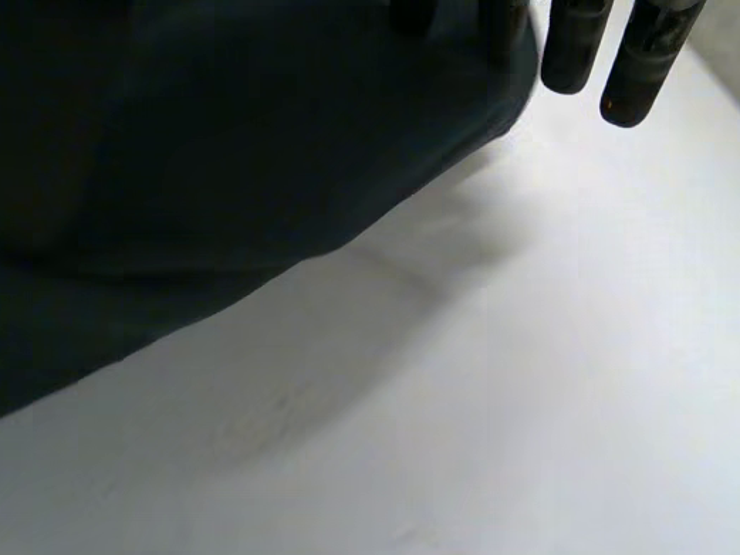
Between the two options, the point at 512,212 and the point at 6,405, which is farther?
the point at 512,212

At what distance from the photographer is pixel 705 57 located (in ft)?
1.735

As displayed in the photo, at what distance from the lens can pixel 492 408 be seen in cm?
18.4

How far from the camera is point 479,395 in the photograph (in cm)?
18.4

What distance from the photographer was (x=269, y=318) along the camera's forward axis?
0.161 meters

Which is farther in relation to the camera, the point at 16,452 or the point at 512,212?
the point at 512,212

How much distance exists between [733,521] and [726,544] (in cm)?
1.2

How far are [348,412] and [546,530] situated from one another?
0.073 m

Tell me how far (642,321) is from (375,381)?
0.487 feet

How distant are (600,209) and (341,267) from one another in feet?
0.538

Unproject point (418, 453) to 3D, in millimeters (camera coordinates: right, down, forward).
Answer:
(14, 51, 163)

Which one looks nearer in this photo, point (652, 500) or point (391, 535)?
point (391, 535)

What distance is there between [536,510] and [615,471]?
43 millimetres

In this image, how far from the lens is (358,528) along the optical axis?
14.5 centimetres

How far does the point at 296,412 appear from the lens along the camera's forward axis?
0.497 feet

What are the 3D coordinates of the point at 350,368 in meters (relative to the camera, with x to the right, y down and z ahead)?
(-0.006, 0.026, 0.166)

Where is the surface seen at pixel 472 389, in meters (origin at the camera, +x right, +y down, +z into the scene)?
(0.034, 0.037, 0.184)

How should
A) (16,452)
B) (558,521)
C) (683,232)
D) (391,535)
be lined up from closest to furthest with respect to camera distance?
(16,452) < (391,535) < (558,521) < (683,232)

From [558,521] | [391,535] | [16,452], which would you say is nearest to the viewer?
[16,452]

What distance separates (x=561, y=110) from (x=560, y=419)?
19.2 cm

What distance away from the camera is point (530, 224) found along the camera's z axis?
0.800ft

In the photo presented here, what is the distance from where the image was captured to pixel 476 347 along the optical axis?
19.4 cm

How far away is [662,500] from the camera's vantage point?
20.2cm
